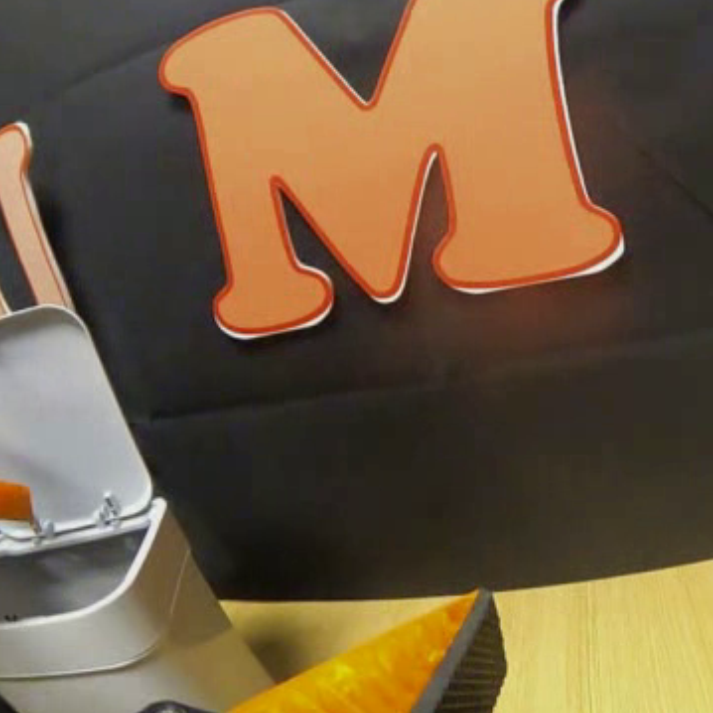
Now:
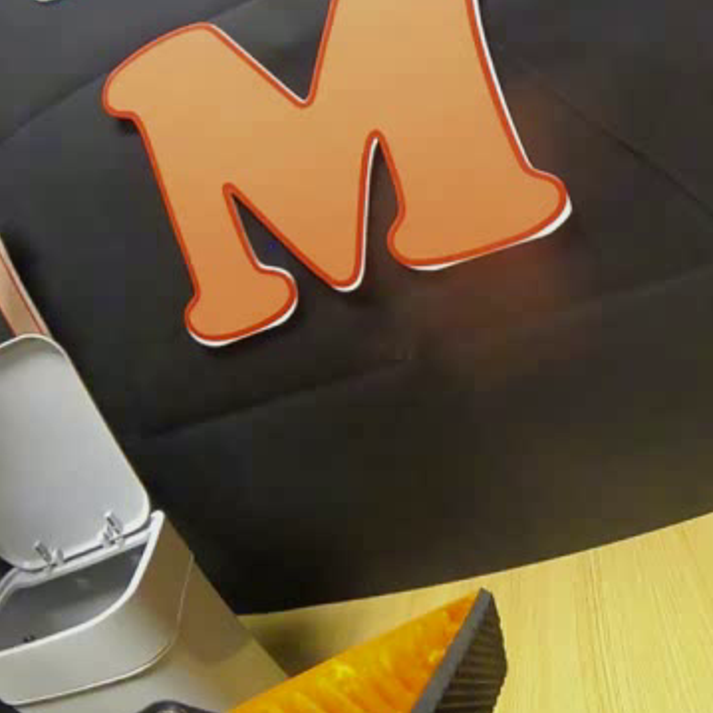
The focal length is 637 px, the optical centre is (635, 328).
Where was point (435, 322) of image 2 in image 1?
[470, 344]
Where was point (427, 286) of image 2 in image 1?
[467, 308]
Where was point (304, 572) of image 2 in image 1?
[301, 576]
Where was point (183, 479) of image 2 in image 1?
[188, 468]
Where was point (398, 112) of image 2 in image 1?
[461, 127]
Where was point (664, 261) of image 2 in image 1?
[707, 309]
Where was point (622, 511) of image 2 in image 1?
[625, 548]
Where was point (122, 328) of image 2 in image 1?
[146, 307]
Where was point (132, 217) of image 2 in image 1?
[173, 197]
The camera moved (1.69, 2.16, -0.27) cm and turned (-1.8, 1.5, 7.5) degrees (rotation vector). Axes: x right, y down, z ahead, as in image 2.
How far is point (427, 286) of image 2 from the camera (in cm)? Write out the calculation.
In image 1: (467, 308)
Lens distortion: too large to triangulate
Estimated depth ~ 47.4 cm
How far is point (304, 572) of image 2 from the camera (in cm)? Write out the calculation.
In image 1: (301, 576)
Lens distortion: too large to triangulate
Estimated depth ~ 54.0 cm
